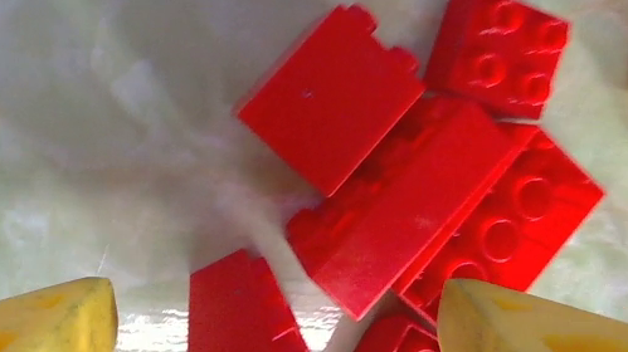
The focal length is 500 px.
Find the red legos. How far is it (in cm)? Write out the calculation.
Location: (409, 195)
Edge pixels: (316, 283), (491, 119)
Size in the image = √((491 − 316)² + (283 − 119)²) = 240 px
Physical size ≈ 6.4 cm
Distance from the camera = focal length × physical size ÷ size in the image = 500 × 6.4 ÷ 240 = 13.3 cm
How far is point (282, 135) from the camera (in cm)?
13.2
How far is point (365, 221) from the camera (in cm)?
13.0
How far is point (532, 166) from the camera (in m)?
0.146
